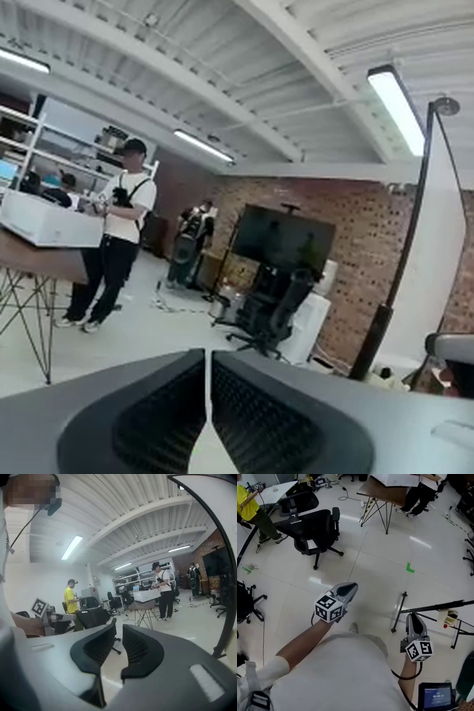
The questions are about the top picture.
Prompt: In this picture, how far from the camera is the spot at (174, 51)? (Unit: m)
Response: Around 2.33 metres.

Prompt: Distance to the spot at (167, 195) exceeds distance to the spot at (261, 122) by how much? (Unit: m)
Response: Around 1.85 metres.

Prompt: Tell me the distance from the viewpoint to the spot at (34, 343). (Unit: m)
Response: Around 1.38 metres.

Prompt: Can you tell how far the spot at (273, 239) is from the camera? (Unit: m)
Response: Around 3.22 metres.

